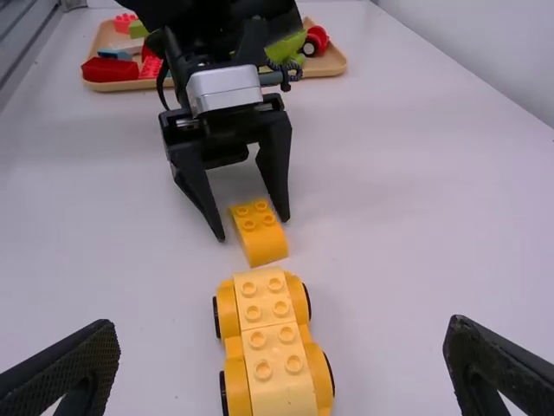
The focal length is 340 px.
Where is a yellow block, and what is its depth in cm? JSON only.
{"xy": [260, 231], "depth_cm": 26.4}
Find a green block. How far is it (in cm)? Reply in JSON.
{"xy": [135, 34], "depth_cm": 53.7}
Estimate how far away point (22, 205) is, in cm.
29.8
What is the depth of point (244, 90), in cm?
21.0
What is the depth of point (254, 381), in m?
0.169
